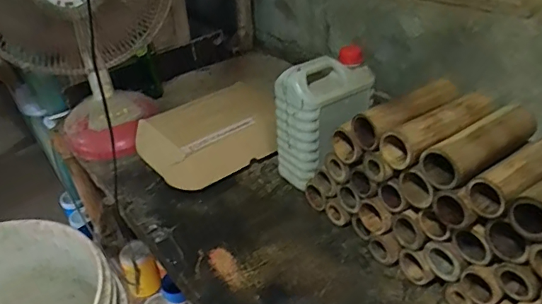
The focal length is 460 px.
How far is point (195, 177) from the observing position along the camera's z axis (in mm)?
884

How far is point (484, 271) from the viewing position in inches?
22.73

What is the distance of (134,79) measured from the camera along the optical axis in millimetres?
1269

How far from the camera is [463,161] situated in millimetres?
545

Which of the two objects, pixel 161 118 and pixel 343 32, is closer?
pixel 161 118

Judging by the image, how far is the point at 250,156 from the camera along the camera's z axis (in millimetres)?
948

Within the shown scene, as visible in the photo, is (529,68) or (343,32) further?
(343,32)

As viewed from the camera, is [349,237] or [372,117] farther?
[349,237]

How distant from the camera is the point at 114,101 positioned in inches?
42.55

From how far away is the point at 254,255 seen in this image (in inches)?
29.59

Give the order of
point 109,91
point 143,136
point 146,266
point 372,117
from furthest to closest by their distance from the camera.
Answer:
point 146,266 → point 109,91 → point 143,136 → point 372,117

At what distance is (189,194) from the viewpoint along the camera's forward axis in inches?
34.98

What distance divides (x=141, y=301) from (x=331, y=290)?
0.833 metres

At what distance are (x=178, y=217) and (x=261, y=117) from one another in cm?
28.8

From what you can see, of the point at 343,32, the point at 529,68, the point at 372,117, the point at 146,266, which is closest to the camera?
the point at 372,117

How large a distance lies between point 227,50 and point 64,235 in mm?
822

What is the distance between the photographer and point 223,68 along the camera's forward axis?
1.391 meters

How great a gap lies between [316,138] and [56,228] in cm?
47.7

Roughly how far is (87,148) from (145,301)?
20.67 inches

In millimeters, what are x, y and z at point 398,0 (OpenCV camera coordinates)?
(299, -355, 1077)

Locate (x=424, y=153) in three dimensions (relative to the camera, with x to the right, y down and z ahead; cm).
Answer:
(19.3, 0.2, 57.7)

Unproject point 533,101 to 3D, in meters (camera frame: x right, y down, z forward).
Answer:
(0.506, -0.097, 0.888)

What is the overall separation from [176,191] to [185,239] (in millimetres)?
137
